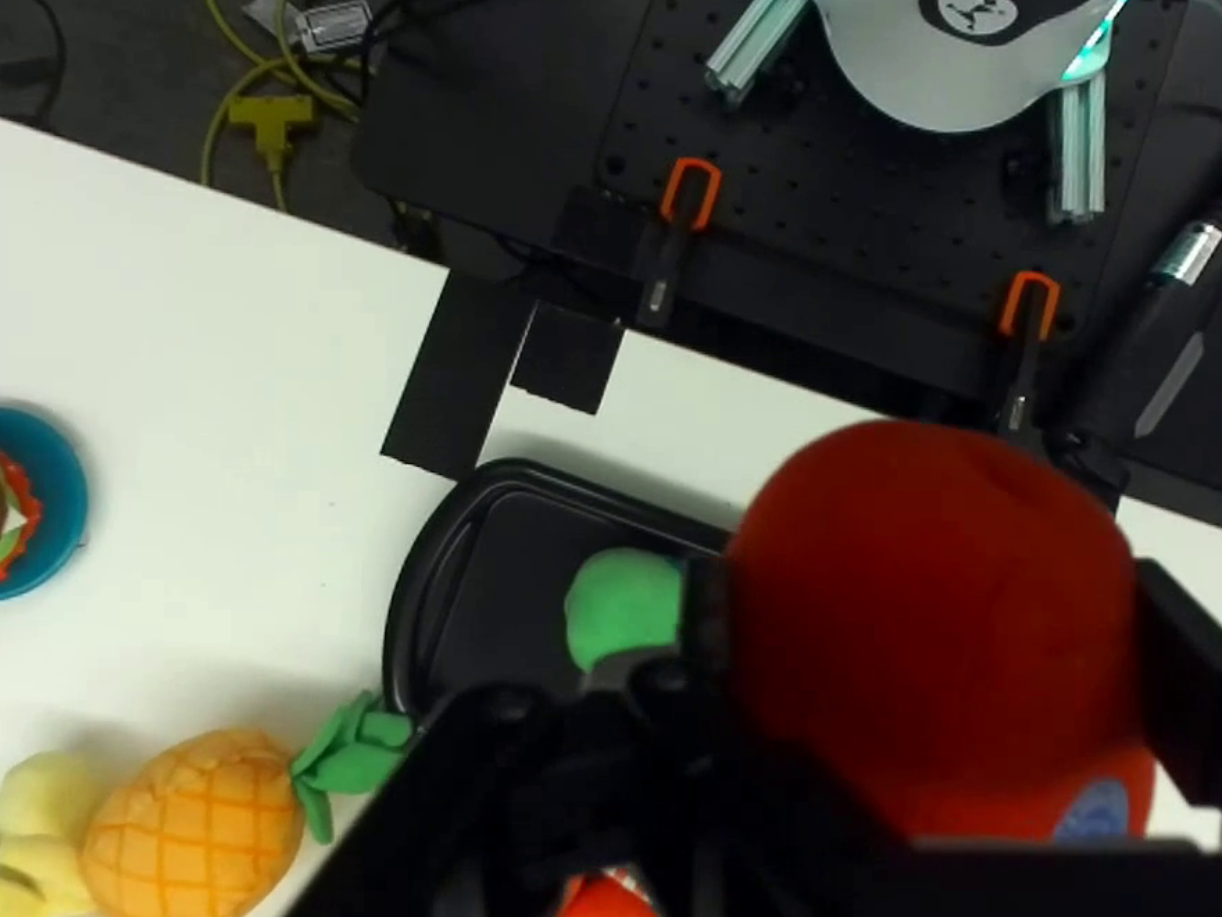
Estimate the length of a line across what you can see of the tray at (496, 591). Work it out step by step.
Real size ~ 15.6 cm
Edge pixels: (387, 707), (612, 492)
Apparent size = sqrt((612 - 387)**2 + (707 - 492)**2) = 311 px
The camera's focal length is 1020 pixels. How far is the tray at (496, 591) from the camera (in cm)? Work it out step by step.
Distance from the camera = focal length * real size / apparent size = 1020 * 15.6 / 311 = 51.2 cm
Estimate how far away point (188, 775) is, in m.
0.467
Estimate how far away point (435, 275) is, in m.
0.555
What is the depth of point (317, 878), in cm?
9.0
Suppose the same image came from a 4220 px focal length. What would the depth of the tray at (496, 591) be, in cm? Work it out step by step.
Distance from the camera = focal length * real size / apparent size = 4220 * 15.6 / 311 = 211.7 cm
